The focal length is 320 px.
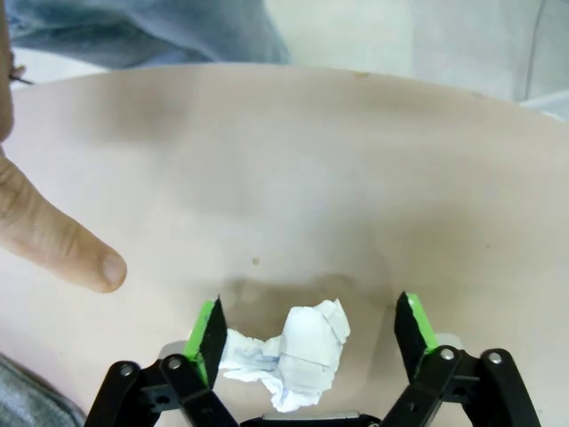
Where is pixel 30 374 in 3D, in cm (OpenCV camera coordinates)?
(-25.0, 15.0, 22.7)

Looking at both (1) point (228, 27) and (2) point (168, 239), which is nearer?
(2) point (168, 239)

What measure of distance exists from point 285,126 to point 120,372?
119mm

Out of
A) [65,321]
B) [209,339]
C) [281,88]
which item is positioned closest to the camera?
[209,339]

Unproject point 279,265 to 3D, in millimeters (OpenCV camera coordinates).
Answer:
(-2, 21, 156)

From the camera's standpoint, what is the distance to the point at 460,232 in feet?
0.452

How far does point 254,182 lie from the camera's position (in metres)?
0.151

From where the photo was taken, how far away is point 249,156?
0.149 metres

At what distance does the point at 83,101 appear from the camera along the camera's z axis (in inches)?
6.32

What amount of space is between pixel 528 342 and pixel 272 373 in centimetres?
14.5

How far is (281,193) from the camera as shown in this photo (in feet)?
0.491

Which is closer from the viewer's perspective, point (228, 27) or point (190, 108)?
point (190, 108)

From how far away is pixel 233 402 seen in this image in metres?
0.179

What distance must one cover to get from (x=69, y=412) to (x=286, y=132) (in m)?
0.297

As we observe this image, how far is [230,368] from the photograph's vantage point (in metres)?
0.152

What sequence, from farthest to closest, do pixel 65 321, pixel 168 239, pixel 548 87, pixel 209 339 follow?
1. pixel 548 87
2. pixel 65 321
3. pixel 168 239
4. pixel 209 339

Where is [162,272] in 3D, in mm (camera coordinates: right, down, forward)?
(-66, 28, 169)

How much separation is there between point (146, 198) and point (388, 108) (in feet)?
0.422

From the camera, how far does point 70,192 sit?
173 millimetres

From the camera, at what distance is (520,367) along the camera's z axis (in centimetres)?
14.2

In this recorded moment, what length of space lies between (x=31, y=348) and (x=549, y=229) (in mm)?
390

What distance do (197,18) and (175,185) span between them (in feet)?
0.962
